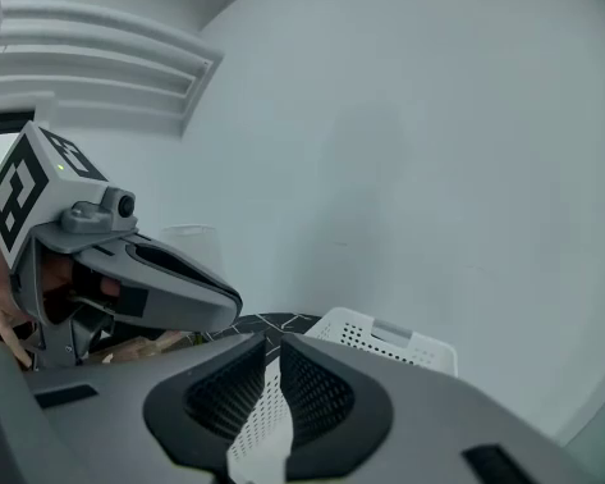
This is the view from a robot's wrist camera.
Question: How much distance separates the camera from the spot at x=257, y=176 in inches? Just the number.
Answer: 32.7

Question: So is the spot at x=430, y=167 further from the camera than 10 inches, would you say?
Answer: Yes

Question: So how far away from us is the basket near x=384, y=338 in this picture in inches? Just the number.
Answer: 14.6

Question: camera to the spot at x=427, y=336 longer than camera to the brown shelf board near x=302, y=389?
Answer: Not in the image

